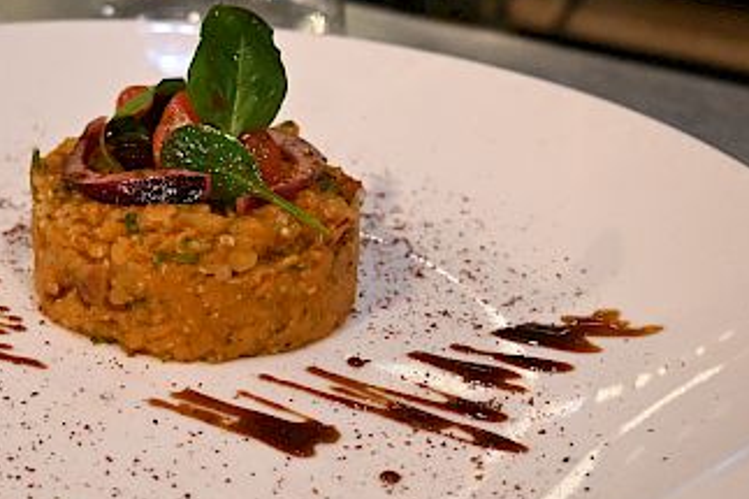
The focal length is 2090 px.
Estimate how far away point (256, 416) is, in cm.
50.4
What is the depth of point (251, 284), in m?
0.531
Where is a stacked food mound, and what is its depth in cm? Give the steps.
Pixel: (198, 212)
Endpoints: (82, 328), (286, 77)
Size in the image = sqrt((286 - 82)^2 + (328 - 77)^2) = 323 px
Real size: about 8.3 cm
Distance = focal length * real size / size in the image = 2090 * 8.3 / 323 = 53.7 cm
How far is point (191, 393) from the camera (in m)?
0.515
